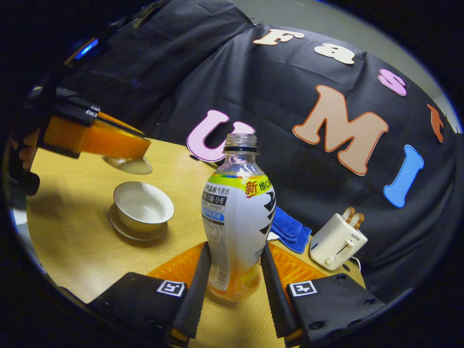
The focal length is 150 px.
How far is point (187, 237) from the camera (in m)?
0.252
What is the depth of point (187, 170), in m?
0.554
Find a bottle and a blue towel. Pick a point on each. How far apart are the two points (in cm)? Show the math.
Bottle: at (238, 202), depth ≈ 9.4 cm
Blue towel: at (292, 231), depth ≈ 45.7 cm
Offset in the image plane ≈ 25.4 cm
Depth offset = 45.7 − 9.4 = 36.3 cm
Straight-line distance = √(offset in the image plane² + depth offset²) = √(25.4² + 36.3²) = 44.3 cm
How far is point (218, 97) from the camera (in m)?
0.766
